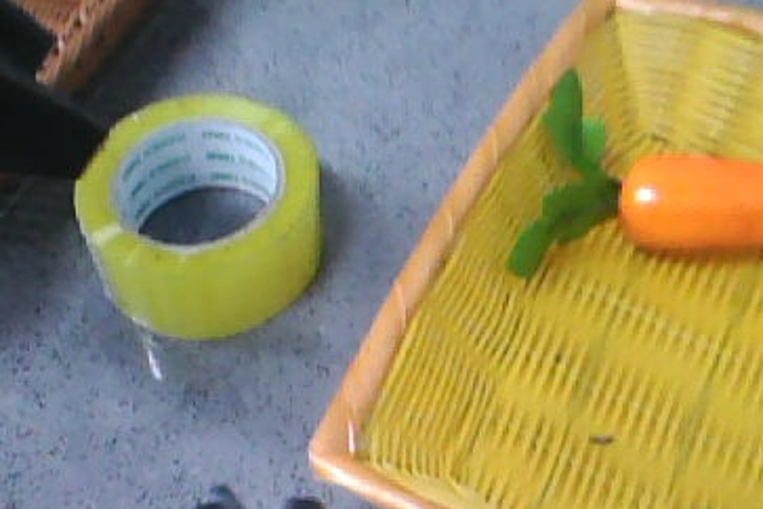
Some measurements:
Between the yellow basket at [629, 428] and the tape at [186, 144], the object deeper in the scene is the tape.
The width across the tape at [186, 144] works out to 106 mm.
